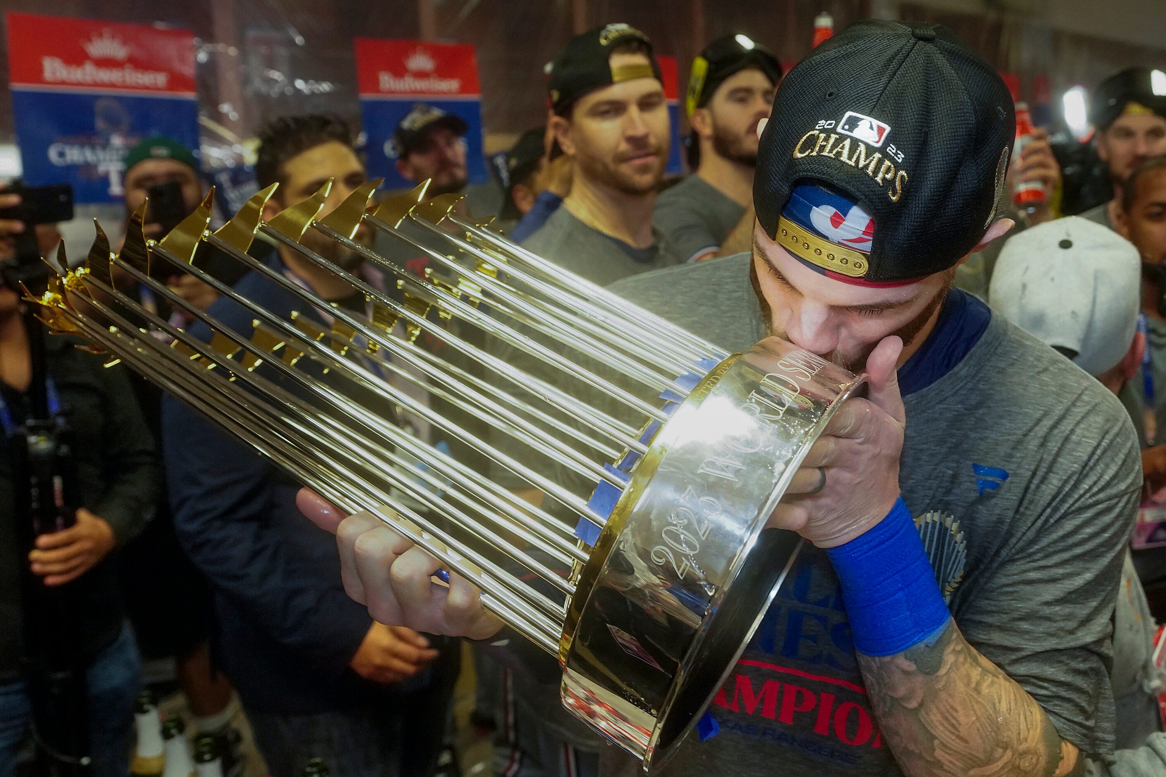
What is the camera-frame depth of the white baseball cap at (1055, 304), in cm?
125.7
